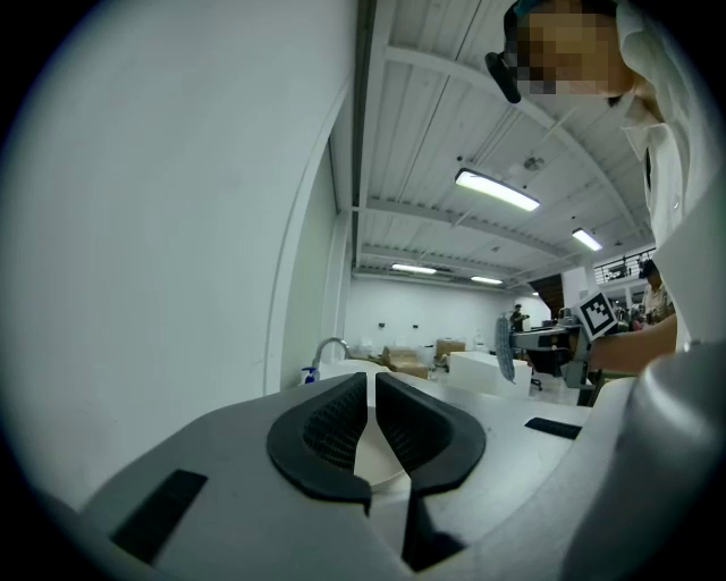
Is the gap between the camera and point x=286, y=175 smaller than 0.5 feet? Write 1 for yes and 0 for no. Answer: 0
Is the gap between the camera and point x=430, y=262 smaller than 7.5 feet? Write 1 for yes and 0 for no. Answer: 0
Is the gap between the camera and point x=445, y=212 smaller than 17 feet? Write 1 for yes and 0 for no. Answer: 1
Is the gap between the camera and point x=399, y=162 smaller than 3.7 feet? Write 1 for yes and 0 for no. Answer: 0
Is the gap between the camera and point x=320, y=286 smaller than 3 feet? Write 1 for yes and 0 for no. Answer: 0
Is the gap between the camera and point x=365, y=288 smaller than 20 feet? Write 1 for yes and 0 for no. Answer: 1
